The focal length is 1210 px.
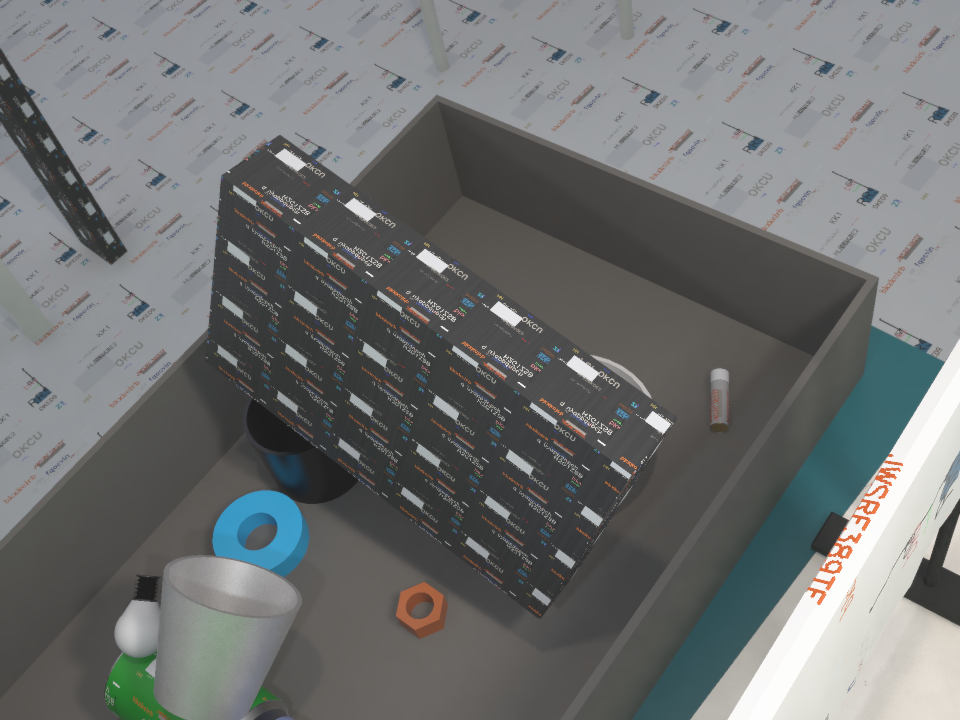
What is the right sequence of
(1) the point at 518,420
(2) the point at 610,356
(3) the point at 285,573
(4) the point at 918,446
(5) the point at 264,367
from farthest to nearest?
(2) the point at 610,356 → (3) the point at 285,573 → (5) the point at 264,367 → (1) the point at 518,420 → (4) the point at 918,446

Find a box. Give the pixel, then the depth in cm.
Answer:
(421, 375), 70.7 cm

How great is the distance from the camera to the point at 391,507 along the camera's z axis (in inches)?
36.75

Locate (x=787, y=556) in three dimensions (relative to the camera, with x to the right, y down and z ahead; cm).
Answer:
(21.9, 14.0, 85.9)

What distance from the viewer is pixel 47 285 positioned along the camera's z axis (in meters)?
2.305

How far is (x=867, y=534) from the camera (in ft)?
1.515

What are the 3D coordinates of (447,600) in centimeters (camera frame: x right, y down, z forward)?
(-2.4, 17.6, 88.1)

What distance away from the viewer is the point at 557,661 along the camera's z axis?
2.757 feet

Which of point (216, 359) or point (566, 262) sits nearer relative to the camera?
point (216, 359)

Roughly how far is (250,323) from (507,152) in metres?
0.318

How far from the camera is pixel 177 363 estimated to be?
0.899 metres

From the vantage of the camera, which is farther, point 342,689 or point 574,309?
point 574,309

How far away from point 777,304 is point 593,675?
0.354 metres

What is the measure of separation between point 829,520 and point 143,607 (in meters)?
0.477

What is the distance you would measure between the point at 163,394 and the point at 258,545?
13.9cm

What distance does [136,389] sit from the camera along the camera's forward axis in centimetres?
212.2

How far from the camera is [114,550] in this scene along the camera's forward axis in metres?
0.928

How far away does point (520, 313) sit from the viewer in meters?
0.696
